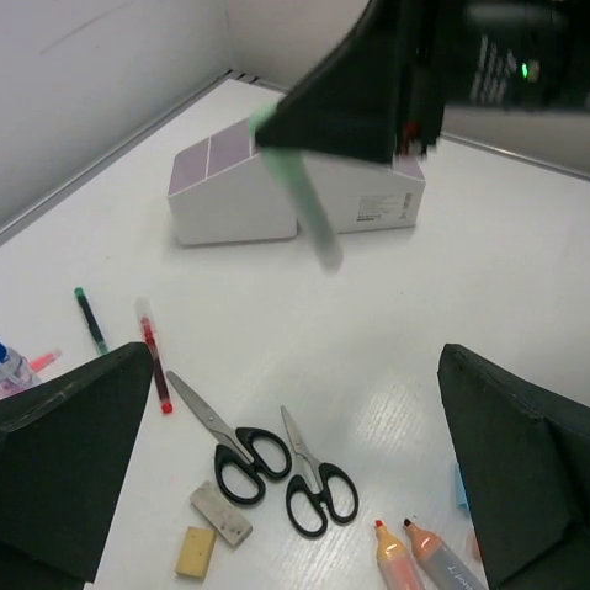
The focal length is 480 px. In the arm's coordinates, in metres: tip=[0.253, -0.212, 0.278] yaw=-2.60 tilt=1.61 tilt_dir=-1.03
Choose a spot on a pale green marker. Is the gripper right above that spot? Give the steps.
Pale green marker: at (285, 164)
Spot straight below the gripper: (311, 567)
Error right in the picture ≈ -0.010 m
Error up in the picture ≈ 0.165 m
Picture right, in the arm's axes = (cos(yaw), sin(yaw)) = (cos(-2.60), sin(-2.60)) = (-0.857, -0.516)
Picture up, in the arm's axes = (-sin(yaw), cos(yaw)) = (0.516, -0.857)
Move = error right × picture right + error up × picture up = -0.010 × (-0.857, -0.516) + 0.165 × (0.516, -0.857) = (0.094, -0.136) m
Goal = tip + move = (0.253, -0.212) + (0.094, -0.136) = (0.347, -0.348) m
Distance to move = √(0.094² + (-0.136)²) = 0.165 m
Lined up (within 0.02 m)? 0.165 ≥ 0.02, so no
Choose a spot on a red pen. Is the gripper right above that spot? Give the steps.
Red pen: at (142, 306)
Spot straight below the gripper: (311, 567)
Error right in the picture ≈ -0.183 m
Error up in the picture ≈ 0.252 m
Picture right, in the arm's axes = (cos(yaw), sin(yaw)) = (cos(-2.60), sin(-2.60)) = (-0.857, -0.516)
Picture up, in the arm's axes = (-sin(yaw), cos(yaw)) = (0.516, -0.857)
Move = error right × picture right + error up × picture up = -0.183 × (-0.857, -0.516) + 0.252 × (0.516, -0.857) = (0.287, -0.122) m
Goal = tip + move = (0.253, -0.212) + (0.287, -0.122) = (0.540, -0.334) m
Distance to move = √(0.287² + (-0.122)²) = 0.312 m
Lined up (within 0.02 m)? 0.312 ≥ 0.02, so no
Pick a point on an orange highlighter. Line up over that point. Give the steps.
Orange highlighter: at (397, 568)
Spot straight below the gripper: (311, 567)
Error right in the picture ≈ 0.064 m
Error up in the picture ≈ -0.001 m
Picture right, in the arm's axes = (cos(yaw), sin(yaw)) = (cos(-2.60), sin(-2.60)) = (-0.857, -0.516)
Picture up, in the arm's axes = (-sin(yaw), cos(yaw)) = (0.516, -0.857)
Move = error right × picture right + error up × picture up = 0.064 × (-0.857, -0.516) + (-0.001) × (0.516, -0.857) = (-0.055, -0.032) m
Goal = tip + move = (0.253, -0.212) + (-0.055, -0.032) = (0.198, -0.244) m
Distance to move = √((-0.055)² + (-0.032)²) = 0.064 m
Lined up before moving (within 0.02 m)? 0.064 ≥ 0.02, so no
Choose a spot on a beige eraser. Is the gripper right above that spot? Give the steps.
Beige eraser: at (200, 540)
Spot straight below the gripper: (311, 567)
Error right in the picture ≈ -0.084 m
Error up in the picture ≈ 0.017 m
Picture right, in the arm's axes = (cos(yaw), sin(yaw)) = (cos(-2.60), sin(-2.60)) = (-0.857, -0.516)
Picture up, in the arm's axes = (-sin(yaw), cos(yaw)) = (0.516, -0.857)
Move = error right × picture right + error up × picture up = -0.084 × (-0.857, -0.516) + 0.017 × (0.516, -0.857) = (0.081, 0.029) m
Goal = tip + move = (0.253, -0.212) + (0.081, 0.029) = (0.334, -0.183) m
Distance to move = √(0.081² + 0.029²) = 0.086 m
Lined up (within 0.02 m)? 0.086 ≥ 0.02, so no
